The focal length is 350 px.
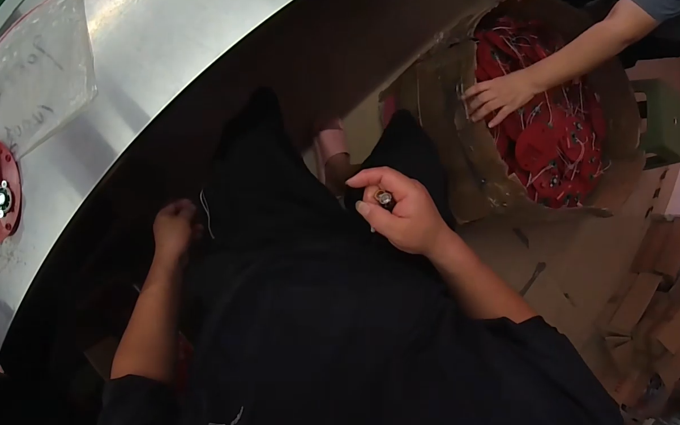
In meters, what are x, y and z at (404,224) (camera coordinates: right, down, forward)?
(0.066, 0.013, 0.355)

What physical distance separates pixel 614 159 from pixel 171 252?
121.2cm

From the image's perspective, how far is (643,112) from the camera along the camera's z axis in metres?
0.885

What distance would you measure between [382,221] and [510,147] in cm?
57.0

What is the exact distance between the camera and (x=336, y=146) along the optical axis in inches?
40.27

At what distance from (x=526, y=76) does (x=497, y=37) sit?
0.290 meters

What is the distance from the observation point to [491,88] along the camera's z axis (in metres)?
0.599

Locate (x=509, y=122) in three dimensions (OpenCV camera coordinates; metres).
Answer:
(0.418, -0.216, 0.767)

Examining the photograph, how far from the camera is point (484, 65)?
736mm

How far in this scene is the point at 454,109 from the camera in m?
0.695

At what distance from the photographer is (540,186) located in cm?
80.2

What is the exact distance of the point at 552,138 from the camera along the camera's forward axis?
0.743m

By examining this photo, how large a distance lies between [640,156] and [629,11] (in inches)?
24.33

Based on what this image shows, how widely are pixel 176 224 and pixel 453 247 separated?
0.390 metres

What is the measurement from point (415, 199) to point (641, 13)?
0.563 metres

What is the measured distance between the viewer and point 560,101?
0.781 meters

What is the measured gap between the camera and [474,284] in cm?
37.5

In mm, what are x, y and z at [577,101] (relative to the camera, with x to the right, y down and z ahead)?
(716, -319, 836)
